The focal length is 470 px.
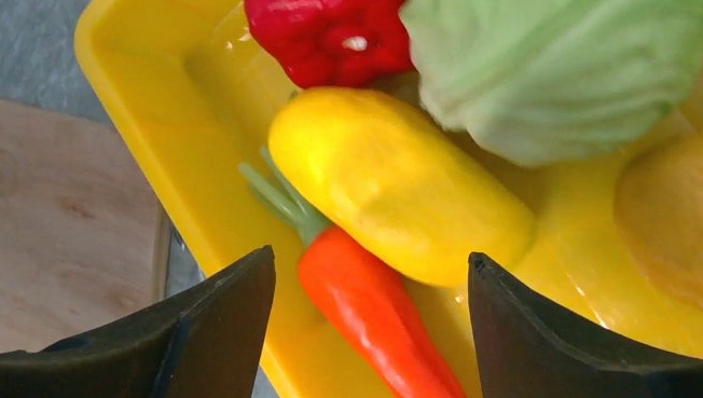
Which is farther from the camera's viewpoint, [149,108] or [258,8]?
[149,108]

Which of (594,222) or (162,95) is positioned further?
(162,95)

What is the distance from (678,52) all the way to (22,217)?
396mm

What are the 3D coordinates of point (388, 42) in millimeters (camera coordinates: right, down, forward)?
(15, -63, 188)

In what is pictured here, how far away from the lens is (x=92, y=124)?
309 mm

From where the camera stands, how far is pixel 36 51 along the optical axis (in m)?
0.342

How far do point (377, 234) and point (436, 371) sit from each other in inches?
2.85

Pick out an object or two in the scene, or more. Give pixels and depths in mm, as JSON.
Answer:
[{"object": "yellow tray", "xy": [137, 41], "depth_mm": 243}, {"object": "orange carrot", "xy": [385, 321], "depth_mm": 207}]

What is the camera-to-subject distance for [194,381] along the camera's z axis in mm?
91

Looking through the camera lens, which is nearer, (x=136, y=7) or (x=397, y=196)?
(x=397, y=196)

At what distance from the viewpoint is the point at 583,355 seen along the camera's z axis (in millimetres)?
66

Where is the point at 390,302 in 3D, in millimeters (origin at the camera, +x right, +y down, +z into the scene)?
(18, 46, 207)

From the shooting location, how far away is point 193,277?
0.303 meters

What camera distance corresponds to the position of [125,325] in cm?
9.0

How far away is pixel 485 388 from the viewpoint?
116 millimetres

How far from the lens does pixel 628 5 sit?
0.397 feet

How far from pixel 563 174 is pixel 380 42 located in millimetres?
99

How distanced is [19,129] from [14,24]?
77mm
